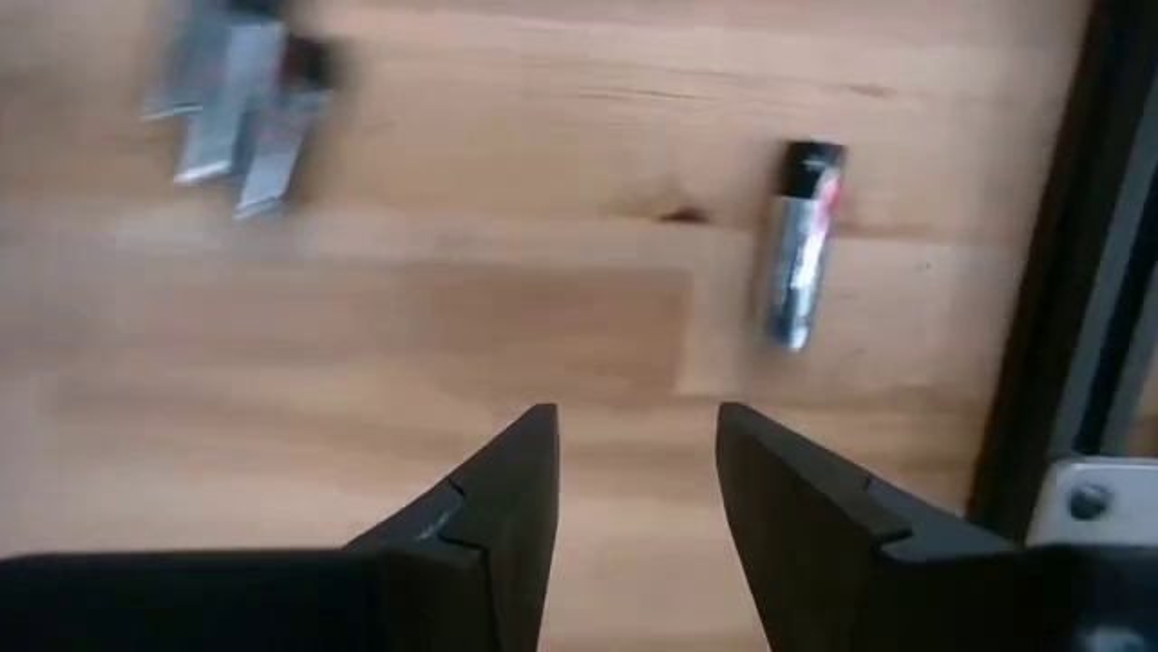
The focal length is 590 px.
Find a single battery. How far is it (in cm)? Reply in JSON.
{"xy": [800, 270], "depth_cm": 14.8}
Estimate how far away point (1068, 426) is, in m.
0.147
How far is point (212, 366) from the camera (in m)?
0.160
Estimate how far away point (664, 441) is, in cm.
16.6
